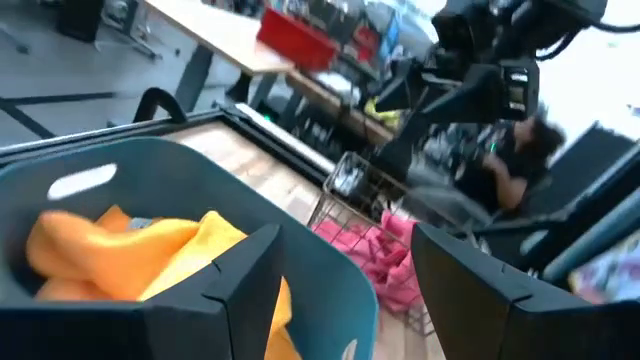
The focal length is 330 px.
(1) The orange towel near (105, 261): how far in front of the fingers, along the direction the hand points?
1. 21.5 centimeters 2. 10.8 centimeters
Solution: 2
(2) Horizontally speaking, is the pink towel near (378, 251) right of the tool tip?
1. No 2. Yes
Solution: 2
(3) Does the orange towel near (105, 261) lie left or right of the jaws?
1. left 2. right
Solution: 1
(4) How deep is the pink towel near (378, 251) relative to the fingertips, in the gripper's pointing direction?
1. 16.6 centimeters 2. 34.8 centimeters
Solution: 2
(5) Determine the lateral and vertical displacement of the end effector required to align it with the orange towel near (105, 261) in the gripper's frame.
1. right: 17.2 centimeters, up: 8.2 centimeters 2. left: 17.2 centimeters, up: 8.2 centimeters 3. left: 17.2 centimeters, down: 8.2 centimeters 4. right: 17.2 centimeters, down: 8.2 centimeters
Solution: 3
